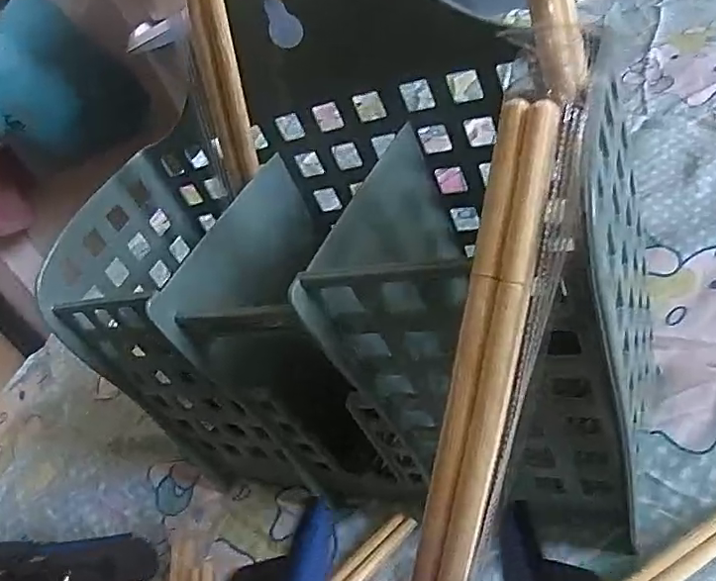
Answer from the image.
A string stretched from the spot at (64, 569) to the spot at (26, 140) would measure 1.007 metres.
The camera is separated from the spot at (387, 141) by 0.177 metres.
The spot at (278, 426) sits 0.186 metres from the camera.
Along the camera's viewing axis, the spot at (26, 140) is 0.979 metres out.
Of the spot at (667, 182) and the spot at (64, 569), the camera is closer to the spot at (64, 569).
